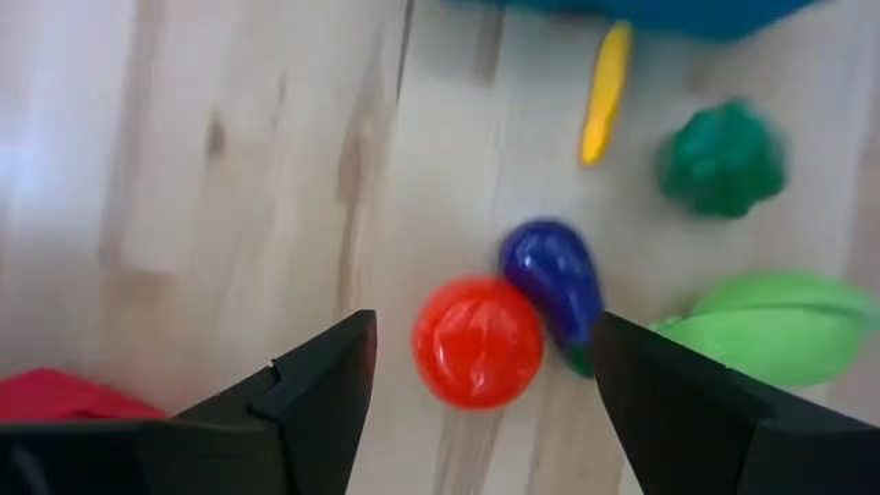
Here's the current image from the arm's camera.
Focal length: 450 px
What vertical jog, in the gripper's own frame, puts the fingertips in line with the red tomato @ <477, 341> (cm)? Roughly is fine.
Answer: 4 cm down.
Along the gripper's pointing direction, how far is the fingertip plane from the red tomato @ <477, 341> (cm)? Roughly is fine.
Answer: 7 cm.
